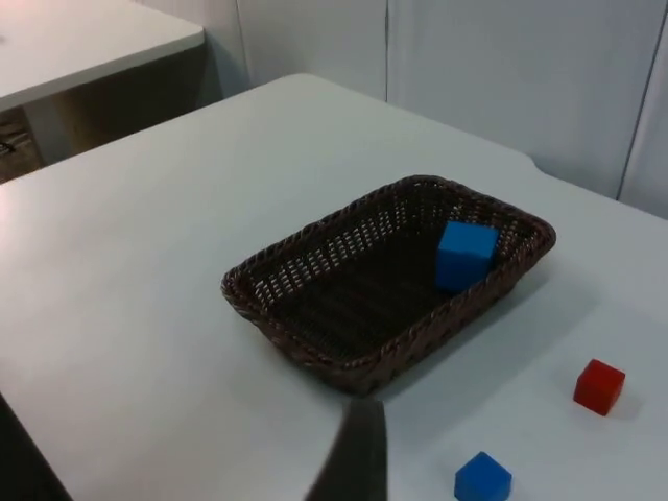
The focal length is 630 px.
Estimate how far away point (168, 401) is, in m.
0.578
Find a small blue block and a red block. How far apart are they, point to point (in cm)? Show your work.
Small blue block: at (467, 244), depth: about 62.8 cm
Red block: at (601, 381), depth: about 53.8 cm
Offset across the image: about 15.1 cm
Depth offset = 62.8 - 53.8 = 9.0 cm
Straight-line distance = sqrt(offset across the image^2 + depth offset^2) = sqrt(15.1^2 + 9.0^2) = 17.6 cm
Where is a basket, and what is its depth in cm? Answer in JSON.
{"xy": [341, 294], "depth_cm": 66.6}
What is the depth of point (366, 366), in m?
0.507
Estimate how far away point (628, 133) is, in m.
0.775
